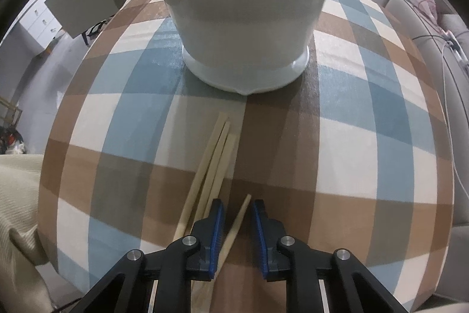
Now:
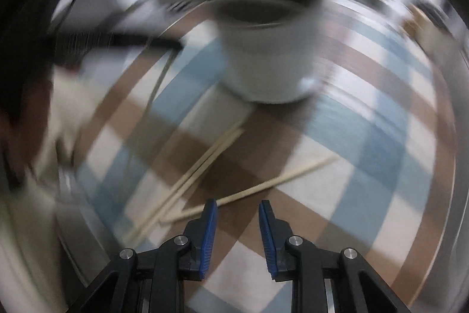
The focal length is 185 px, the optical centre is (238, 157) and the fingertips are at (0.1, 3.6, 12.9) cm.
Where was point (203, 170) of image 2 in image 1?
[205, 201]
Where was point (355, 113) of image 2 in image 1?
[351, 75]
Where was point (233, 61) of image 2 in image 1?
[201, 45]
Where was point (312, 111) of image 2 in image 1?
[312, 85]
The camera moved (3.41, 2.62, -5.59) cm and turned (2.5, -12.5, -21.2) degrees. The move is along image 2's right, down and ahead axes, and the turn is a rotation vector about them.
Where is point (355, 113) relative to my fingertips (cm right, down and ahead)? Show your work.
Match in image 1: (351, 75)
Lens distortion: too large to triangulate
Estimated depth ≈ 17.9 cm
Right of the camera ≈ 13.7 cm
Down from the camera ≈ -5.2 cm
Offset = (right, down, depth) - fingertips = (13.7, -5.2, 17.9) - (0.1, 3.6, 12.9) = (13.6, -8.8, 5.0) cm
Is that point where the fingertips would close? no
